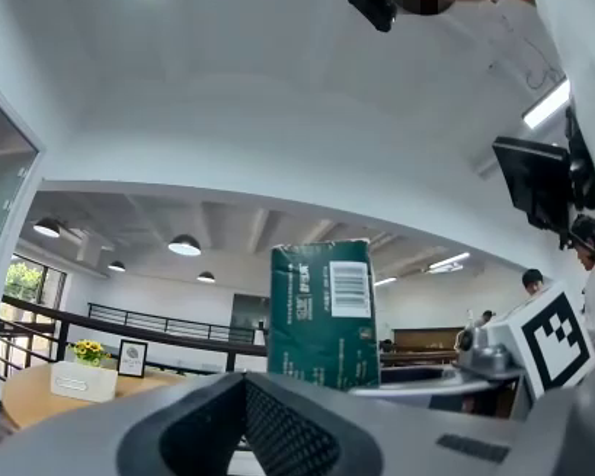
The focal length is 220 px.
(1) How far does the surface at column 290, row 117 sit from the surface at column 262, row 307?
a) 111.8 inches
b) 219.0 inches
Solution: b
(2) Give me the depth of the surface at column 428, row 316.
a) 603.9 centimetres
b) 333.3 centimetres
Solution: a
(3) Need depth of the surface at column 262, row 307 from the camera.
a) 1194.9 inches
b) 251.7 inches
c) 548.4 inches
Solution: b
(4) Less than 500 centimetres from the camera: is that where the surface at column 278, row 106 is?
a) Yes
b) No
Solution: a
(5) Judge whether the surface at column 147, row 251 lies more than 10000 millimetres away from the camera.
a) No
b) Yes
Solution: a
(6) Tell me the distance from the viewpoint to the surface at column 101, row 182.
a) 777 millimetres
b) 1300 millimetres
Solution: b
